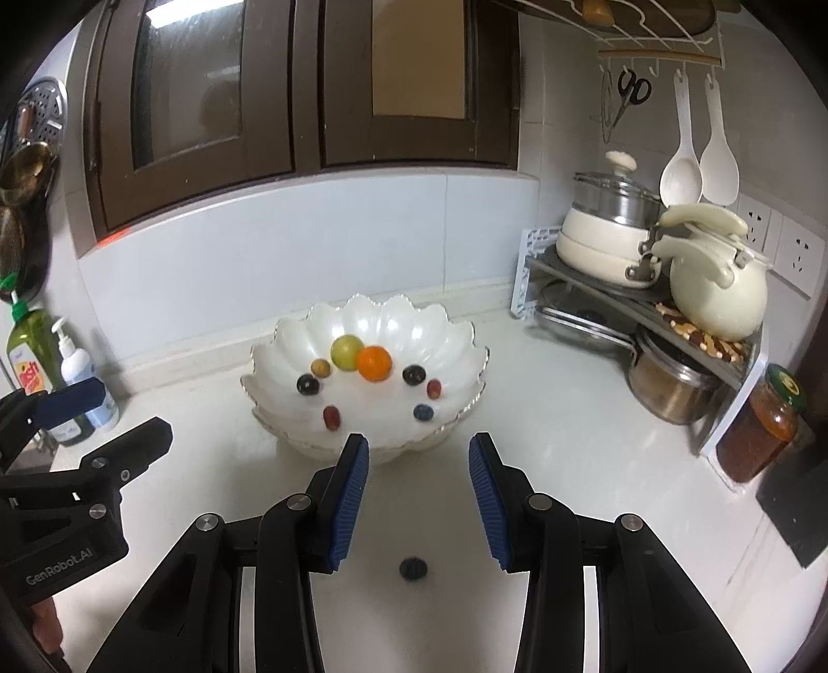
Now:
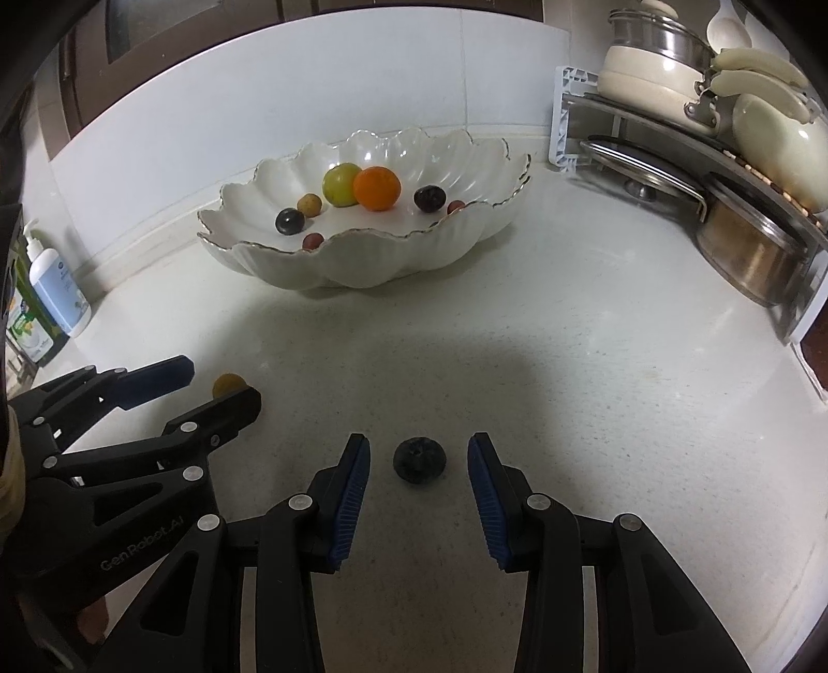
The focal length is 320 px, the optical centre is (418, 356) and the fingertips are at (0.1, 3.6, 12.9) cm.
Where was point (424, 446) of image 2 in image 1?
[416, 562]
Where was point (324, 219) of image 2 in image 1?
[332, 382]
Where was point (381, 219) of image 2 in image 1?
[377, 392]
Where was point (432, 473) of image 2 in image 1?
[420, 576]
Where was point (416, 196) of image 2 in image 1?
[404, 374]
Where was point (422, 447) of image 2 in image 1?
[415, 562]
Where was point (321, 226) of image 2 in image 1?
[331, 391]
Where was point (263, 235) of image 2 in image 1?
[287, 394]
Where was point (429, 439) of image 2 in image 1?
[419, 558]
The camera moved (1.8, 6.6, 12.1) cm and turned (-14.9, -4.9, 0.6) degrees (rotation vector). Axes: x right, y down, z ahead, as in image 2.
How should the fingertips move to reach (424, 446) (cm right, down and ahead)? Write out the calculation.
Match in image 1: (416, 562)
Lens distortion: too large to triangulate
Depth: about 13.4 cm
Right of the camera = (x - centre x) * depth / focal length = (424 - 418) * 13.4 / 320 = 0.3 cm
Down from the camera = (y - centre y) * depth / focal length = (446 - 356) * 13.4 / 320 = 3.8 cm
From the fingertips = (right, down, depth) - fingertips = (0.3, 3.8, 13.4) - (0.1, 3.6, 12.9) = (0.2, 0.2, 0.5) cm
Would the fingertips close on that exact spot? yes
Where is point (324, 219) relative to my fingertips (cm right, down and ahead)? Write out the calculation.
Match in image 1: (332, 382)
Lens distortion: too large to triangulate
Depth: about 29.1 cm
Right of the camera: about -9.5 cm
Down from the camera: about -13.8 cm
From the fingertips = (right, down, depth) - fingertips = (-9.5, -13.8, 29.1) - (0.1, 3.6, 12.9) = (-9.6, -17.4, 16.2) cm
Would the fingertips close on that exact spot? no
